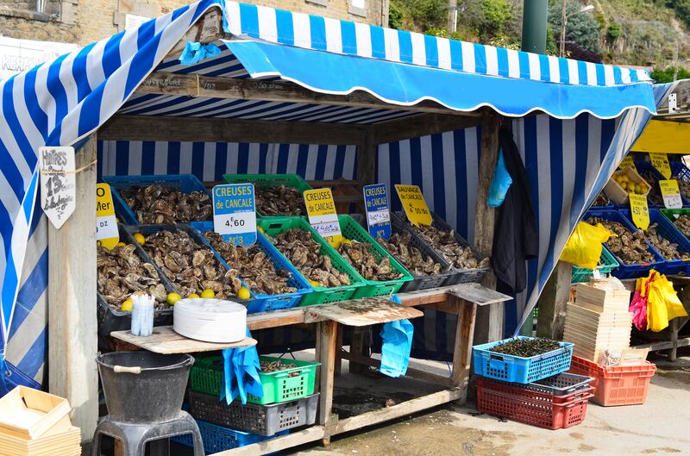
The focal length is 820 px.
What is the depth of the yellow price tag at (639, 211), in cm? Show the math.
Endpoints: (637, 194), (642, 230)
Actual span: about 39.7 cm
Span in pixels = sqrt((642 - 637)^2 + (230 - 194)^2) = 36 px
Depth = focal length * actual span / span in pixels = 820 * 39.7 / 36 = 904.3 cm
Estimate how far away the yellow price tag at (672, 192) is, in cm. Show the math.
Endpoints: (667, 179), (674, 208)
Actual span: about 35.1 cm
Span in pixels = sqrt((674 - 667)^2 + (208 - 179)^2) = 30 px
Depth = focal length * actual span / span in pixels = 820 * 35.1 / 30 = 959.4 cm
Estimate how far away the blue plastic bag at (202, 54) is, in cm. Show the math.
Endpoints: (182, 51), (219, 54)
Actual span: about 18.4 cm
Span in pixels = sqrt((219 - 182)^2 + (54 - 51)^2) = 37 px
Depth = focal length * actual span / span in pixels = 820 * 18.4 / 37 = 407.8 cm
